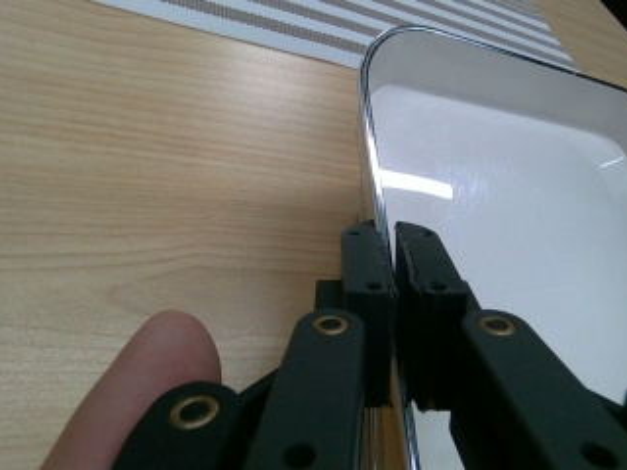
Question: Pixel (x=59, y=263) vs the tray at (x=524, y=224): is the first one nearer the camera?
Answer: yes

Question: which is deeper pixel (x=622, y=328) or pixel (x=563, y=116)
Answer: That would be pixel (x=563, y=116).

Question: From where the camera stands, is pixel (x=61, y=396) or pixel (x=230, y=87) closer?
Answer: Pixel (x=61, y=396) is nearer the lens.

Question: Give me the direct distance from the tray at (x=524, y=224) to pixel (x=622, y=328). Answer in mm.
Answer: I'd say 53 millimetres.

Question: i need the depth for pixel (x=312, y=273)
Answer in mm.
Answer: Roughly 143 millimetres from the viewpoint.

